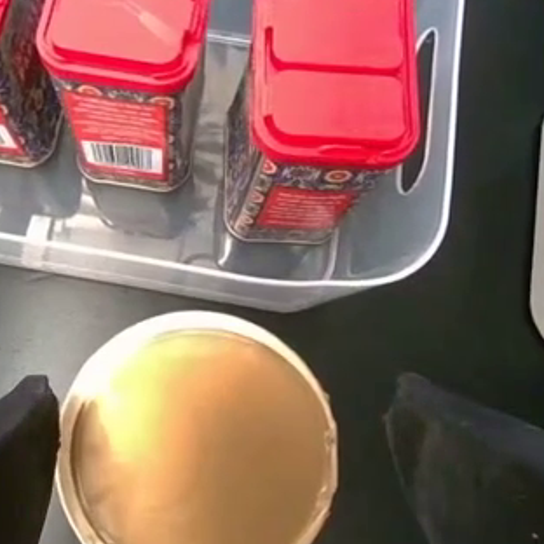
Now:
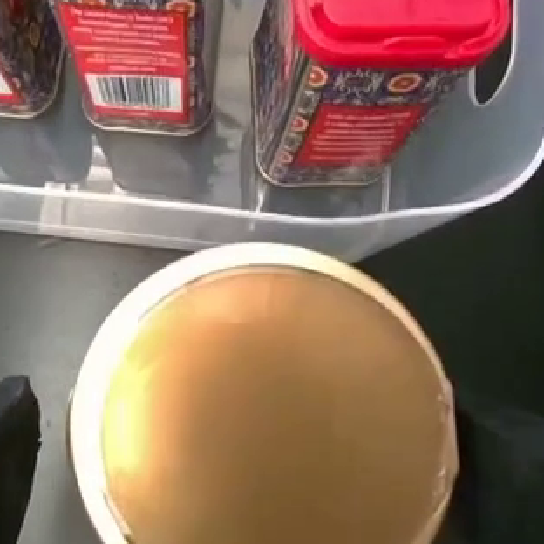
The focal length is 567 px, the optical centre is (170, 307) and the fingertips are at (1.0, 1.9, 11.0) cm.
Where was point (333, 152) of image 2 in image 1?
[286, 219]
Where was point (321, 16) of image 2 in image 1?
[271, 124]
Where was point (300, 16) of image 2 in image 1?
[255, 122]
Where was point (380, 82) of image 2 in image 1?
[319, 174]
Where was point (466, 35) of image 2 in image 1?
[383, 147]
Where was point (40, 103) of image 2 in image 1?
[40, 156]
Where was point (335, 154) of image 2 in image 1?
[287, 220]
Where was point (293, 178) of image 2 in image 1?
[254, 235]
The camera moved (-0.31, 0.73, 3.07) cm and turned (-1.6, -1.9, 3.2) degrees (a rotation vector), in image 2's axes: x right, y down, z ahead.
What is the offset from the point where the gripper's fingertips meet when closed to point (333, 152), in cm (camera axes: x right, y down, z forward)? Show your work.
Same point in image 1: (286, 219)
Lens distortion: small
Corrected for the turn = (286, 219) rotated by (1.6, 1.9, -3.2) degrees = (301, 195)
Parallax in y = 195 − 152 = 43 px
Pixels from centre = 195 − 307 = -112 px
Depth = (focal length × move down − pixels from centre × move ahead) ÷ parallax = (567 × 0.73 − (-112) × 3.07) ÷ 43 = (413.91 − (-343.84)) ÷ 43 = 757.75 ÷ 43 = 17.6 cm
Right of the camera = (x − centre x) × depth ÷ focal length = (333 − 170) × 17.6 ÷ 567 = 5.1 cm
Down from the camera = (y − centre y) × depth ÷ focal length = (152 − 307) × 17.6 ÷ 567 = -4.8 cm
Offset = (right, down, depth) − fingertips = (5.1, -4.8, 17.6) − (1.0, 1.9, 11.0) = (4.1, -6.7, 6.6) cm
Is that point where the fingertips would close? no
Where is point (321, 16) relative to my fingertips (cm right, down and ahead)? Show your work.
Same point in image 1: (271, 124)
Lens distortion: small
Corrected for the turn = (271, 124) rotated by (1.6, 1.9, -3.2) degrees = (281, 99)
Parallax in y = 99 − 16 = 83 px
Pixels from centre = 99 − 307 = -208 px
Depth = (focal length × move down − pixels from centre × move ahead) ÷ parallax = (567 × 0.73 − (-208) × 3.07) ÷ 83 = (413.91 − (-638.56)) ÷ 83 = 1052.47 ÷ 83 = 12.7 cm
Right of the camera = (x − centre x) × depth ÷ focal length = (321 − 170) × 12.7 ÷ 567 = 3.4 cm
Down from the camera = (y − centre y) × depth ÷ focal length = (16 − 307) × 12.7 ÷ 567 = -6.5 cm
Offset = (right, down, depth) − fingertips = (3.4, -6.5, 12.7) − (1.0, 1.9, 11.0) = (2.4, -8.4, 1.7) cm
Is that point where the fingertips would close? no
